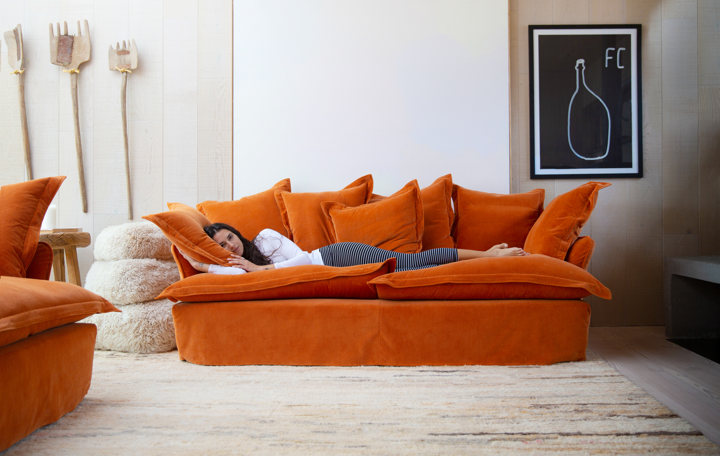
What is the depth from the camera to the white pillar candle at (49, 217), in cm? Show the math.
Edges: (50, 204), (50, 230)
Real size across the line of sight ≈ 15.6 cm
Apparent size = 230 - 204 = 26 px
Focal length ≈ 420 px
Depth = focal length * real size / apparent size = 420 * 15.6 / 26 = 252.0 cm
